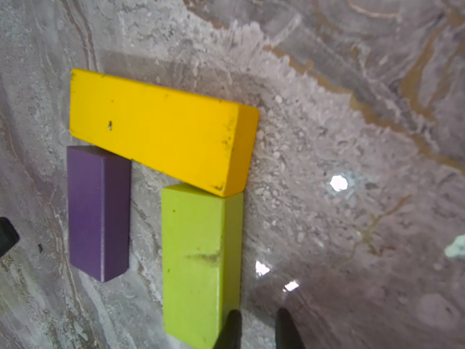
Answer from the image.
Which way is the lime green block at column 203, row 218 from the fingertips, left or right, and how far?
It's 2.0 cm to the left.
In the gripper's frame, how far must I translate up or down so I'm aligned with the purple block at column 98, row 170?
Move the gripper 4.2 cm up.
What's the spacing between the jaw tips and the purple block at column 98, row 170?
It measures 9.4 cm.
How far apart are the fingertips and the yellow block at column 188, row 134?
About 7.2 cm.
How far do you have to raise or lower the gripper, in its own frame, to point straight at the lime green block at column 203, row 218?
Should be 3.8 cm up.
